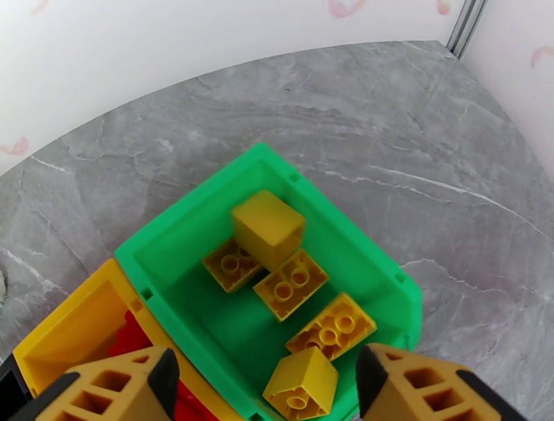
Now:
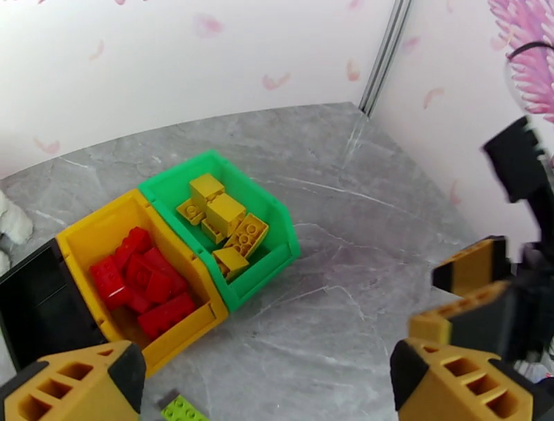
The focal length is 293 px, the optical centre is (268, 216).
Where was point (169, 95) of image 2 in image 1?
[177, 35]
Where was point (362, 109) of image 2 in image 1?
[451, 51]
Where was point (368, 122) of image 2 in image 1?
[465, 72]
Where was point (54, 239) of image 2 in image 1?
[13, 358]
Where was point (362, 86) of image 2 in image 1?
[452, 22]
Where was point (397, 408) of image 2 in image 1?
on the gripper
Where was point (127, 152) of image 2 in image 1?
[119, 136]
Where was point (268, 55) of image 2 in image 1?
out of view
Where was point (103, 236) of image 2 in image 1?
[83, 334]
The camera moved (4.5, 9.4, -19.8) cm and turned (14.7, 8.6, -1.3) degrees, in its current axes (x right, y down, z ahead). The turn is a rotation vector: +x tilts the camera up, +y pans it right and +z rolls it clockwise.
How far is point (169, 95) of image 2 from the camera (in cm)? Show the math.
In image 1: (177, 35)
Lens distortion: too large to triangulate
Depth by eye ≈ 48.9 cm
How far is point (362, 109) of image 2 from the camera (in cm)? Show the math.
In image 1: (451, 51)
Lens distortion: too large to triangulate
Depth by eye ≈ 74.4 cm
